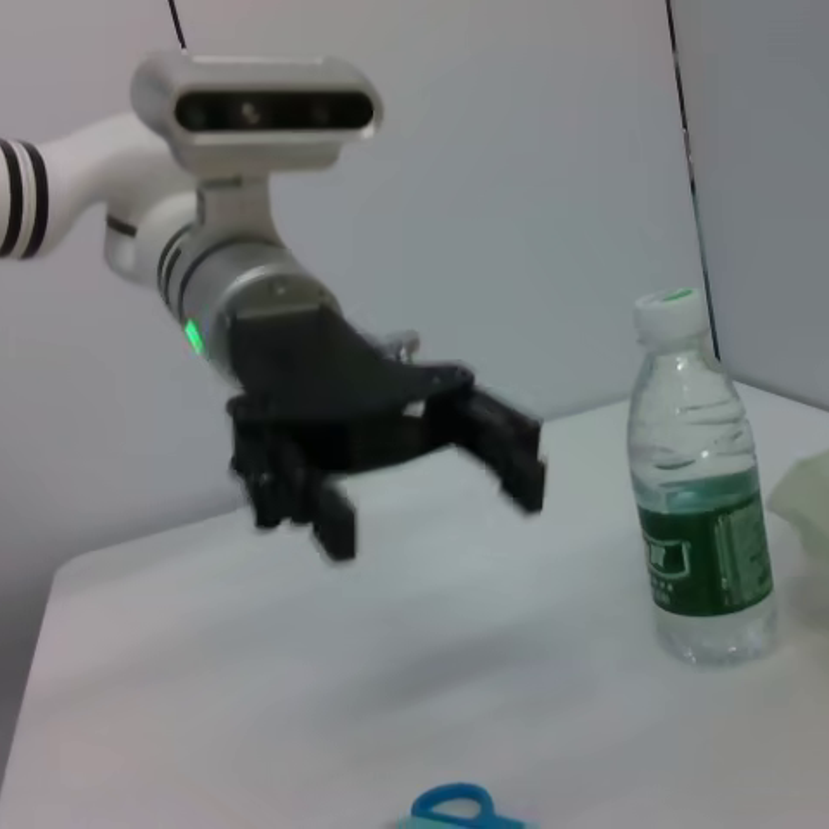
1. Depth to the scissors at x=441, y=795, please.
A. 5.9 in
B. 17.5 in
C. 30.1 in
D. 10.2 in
B
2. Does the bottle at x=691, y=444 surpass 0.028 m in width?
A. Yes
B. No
A
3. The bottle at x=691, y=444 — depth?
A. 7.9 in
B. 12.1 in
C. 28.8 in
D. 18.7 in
D
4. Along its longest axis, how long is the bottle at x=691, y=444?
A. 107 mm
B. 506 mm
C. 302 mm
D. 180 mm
D
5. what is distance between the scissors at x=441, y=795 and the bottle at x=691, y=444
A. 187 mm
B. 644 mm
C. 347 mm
A
